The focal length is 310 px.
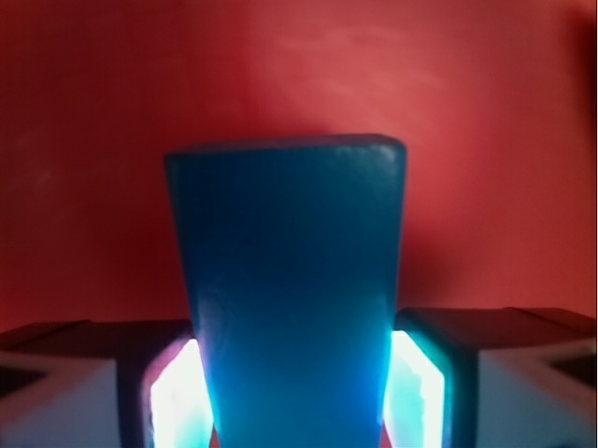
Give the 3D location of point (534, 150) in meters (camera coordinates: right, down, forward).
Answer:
(0.080, -0.025, 0.092)

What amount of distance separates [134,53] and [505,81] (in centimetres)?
10.1

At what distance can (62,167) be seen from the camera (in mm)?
79

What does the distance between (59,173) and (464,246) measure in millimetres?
127

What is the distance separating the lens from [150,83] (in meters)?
0.074

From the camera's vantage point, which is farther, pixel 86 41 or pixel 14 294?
pixel 14 294

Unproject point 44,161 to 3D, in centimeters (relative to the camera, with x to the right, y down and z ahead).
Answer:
(-6.4, -1.8, 7.8)

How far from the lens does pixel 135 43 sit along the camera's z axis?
71mm

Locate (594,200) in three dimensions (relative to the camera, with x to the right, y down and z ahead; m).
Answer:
(0.109, -0.010, 0.097)

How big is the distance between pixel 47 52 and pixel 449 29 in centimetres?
10.3

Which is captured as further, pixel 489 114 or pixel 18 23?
pixel 489 114

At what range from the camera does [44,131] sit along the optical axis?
76 millimetres

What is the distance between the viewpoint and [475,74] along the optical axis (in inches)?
3.22

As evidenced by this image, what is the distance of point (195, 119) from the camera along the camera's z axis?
3.09 inches

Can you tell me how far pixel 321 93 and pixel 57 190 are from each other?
0.076 m

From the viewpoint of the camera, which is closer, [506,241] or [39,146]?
[39,146]

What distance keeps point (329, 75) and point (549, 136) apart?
0.245 feet

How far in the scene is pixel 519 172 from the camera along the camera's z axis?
9.5 centimetres

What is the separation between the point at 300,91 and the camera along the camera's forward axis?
0.078m

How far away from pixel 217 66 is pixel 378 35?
0.041 metres

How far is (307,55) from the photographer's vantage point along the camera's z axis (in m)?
0.075
